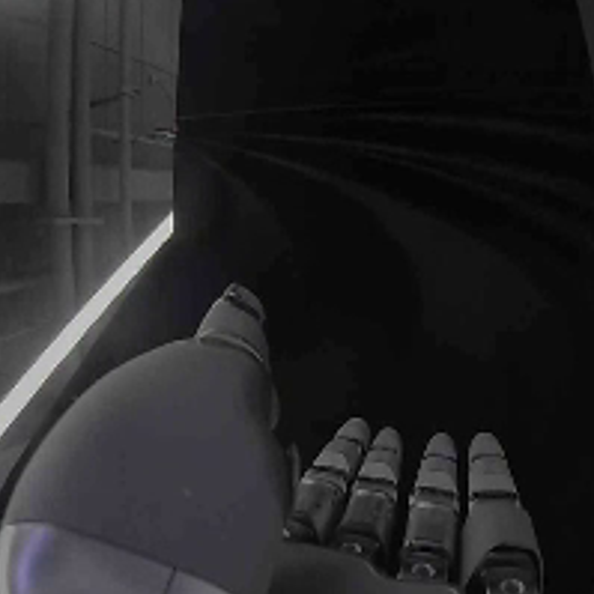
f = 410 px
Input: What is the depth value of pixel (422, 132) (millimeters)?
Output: 881 mm
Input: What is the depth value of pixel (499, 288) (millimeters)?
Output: 732 mm
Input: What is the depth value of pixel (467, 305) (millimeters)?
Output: 757 mm
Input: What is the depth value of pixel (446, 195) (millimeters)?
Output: 822 mm
